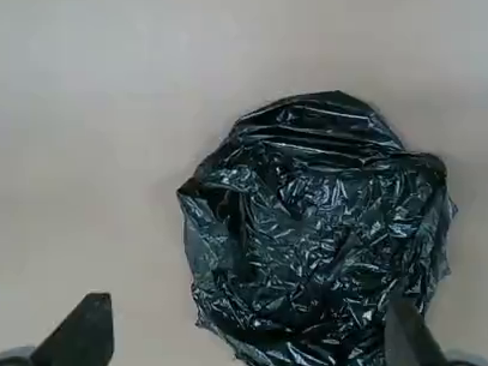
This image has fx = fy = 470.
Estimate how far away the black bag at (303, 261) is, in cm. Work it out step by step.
True size ≈ 33.3 cm
Edge pixels: (233, 349), (400, 140)
Apparent size = √((400 - 233)² + (349 - 140)²) = 268 px
Distance = focal length × true size / apparent size = 470 × 33.3 / 268 = 58.4 cm
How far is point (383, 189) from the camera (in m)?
0.574
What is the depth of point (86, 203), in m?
0.615
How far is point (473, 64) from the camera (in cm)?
56.5
